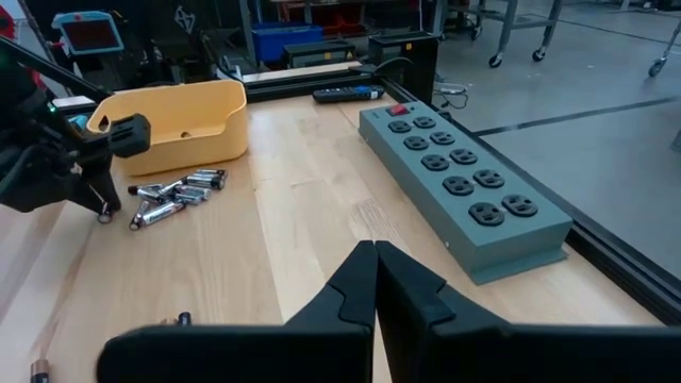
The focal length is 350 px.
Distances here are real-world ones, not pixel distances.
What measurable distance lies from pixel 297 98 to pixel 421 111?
278 mm

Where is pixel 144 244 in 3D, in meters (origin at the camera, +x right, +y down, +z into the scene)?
(-0.217, 0.056, 0.375)

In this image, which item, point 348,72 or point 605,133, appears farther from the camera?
point 605,133

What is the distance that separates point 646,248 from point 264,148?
5.381 feet

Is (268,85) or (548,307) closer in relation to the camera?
(548,307)

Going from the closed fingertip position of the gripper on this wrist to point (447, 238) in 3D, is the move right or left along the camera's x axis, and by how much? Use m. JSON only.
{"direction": "right", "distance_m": 0.097}

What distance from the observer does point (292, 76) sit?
29.55 inches

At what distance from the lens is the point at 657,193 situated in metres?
1.675

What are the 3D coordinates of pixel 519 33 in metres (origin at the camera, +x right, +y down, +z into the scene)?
(2.134, -1.921, 4.100)

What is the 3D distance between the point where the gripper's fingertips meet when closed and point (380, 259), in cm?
2.0

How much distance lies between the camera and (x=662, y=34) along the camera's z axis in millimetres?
3860

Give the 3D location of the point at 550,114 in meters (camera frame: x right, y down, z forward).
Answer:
(1.465, -0.555, 2.399)

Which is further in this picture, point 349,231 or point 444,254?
point 349,231

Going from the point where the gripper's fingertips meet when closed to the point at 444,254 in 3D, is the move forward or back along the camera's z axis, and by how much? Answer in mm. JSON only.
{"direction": "forward", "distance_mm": 238}

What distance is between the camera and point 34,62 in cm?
54.0

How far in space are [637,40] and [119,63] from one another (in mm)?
5034

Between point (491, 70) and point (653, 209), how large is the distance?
1.987 metres

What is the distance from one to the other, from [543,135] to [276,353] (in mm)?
2523

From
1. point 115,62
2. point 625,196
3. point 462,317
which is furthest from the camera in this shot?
point 115,62

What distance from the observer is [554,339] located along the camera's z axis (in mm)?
35

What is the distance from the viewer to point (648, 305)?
288 mm

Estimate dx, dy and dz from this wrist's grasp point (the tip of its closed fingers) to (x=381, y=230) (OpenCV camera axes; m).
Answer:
(0.033, 0.022, 0.270)

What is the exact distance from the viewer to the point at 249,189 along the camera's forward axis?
44.8cm

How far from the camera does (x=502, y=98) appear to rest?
104.38 inches

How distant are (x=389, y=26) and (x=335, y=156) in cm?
297.0

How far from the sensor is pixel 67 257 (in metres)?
0.361

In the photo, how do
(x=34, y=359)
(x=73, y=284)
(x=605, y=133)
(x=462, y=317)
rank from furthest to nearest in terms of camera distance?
(x=605, y=133) > (x=73, y=284) > (x=34, y=359) > (x=462, y=317)
